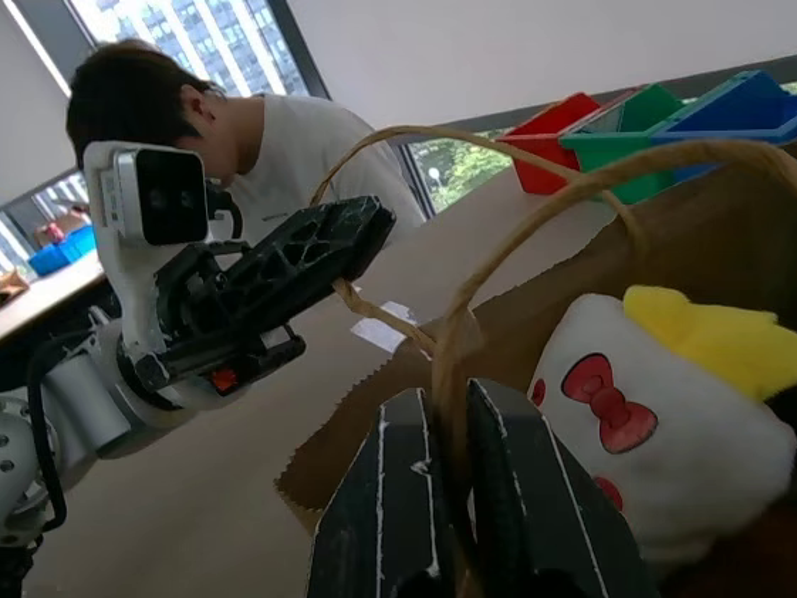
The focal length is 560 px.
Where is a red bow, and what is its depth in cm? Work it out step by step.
Location: (627, 422)
Edges: (574, 366), (640, 443)
Size in pixels = √((640 - 574)² + (443 - 366)²) = 101 px
Actual size ≈ 3.4 cm
Distance = focal length × actual size / size in pixels = 560 × 3.4 / 101 = 18.9 cm
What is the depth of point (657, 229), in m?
0.21
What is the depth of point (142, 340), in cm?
24.0
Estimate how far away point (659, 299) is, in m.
0.19
